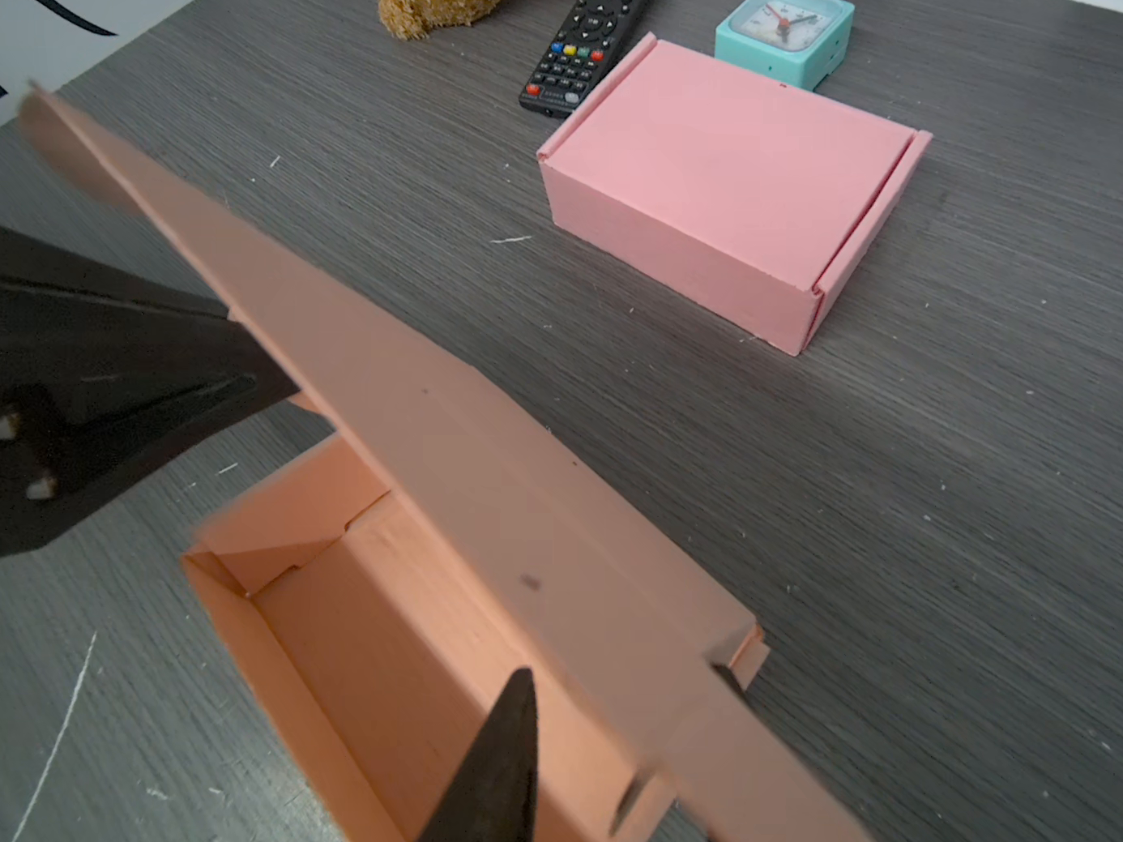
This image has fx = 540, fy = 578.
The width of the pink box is 0.110 m.
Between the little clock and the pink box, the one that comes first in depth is the pink box.
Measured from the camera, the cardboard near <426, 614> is 0.209 m away.
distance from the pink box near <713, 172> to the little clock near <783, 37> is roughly 0.123 m
